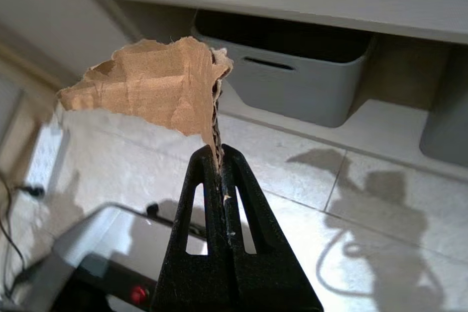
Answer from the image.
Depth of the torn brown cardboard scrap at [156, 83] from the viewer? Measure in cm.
roughly 12.5 centimetres
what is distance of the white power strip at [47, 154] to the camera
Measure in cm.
roughly 98.3 centimetres
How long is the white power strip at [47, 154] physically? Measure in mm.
roughly 208 millimetres
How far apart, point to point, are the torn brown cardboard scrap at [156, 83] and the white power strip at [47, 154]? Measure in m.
roughly 0.954 metres
